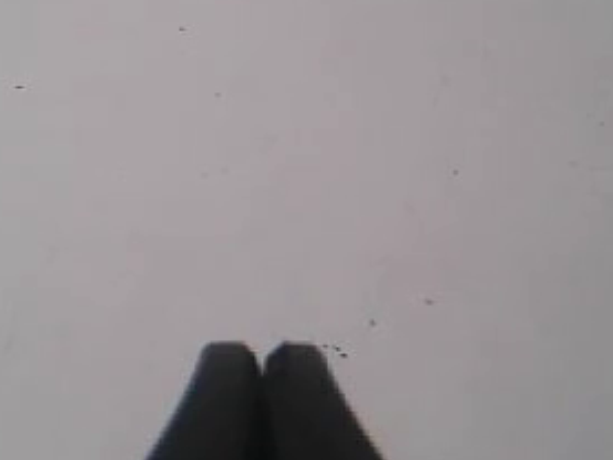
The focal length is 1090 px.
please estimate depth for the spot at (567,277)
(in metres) That's 0.360 metres.
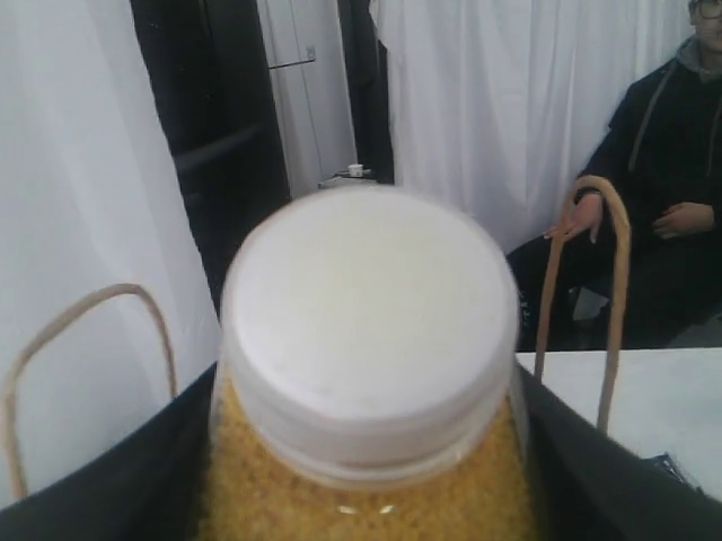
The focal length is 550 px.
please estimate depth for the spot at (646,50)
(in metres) That's 1.757 metres.
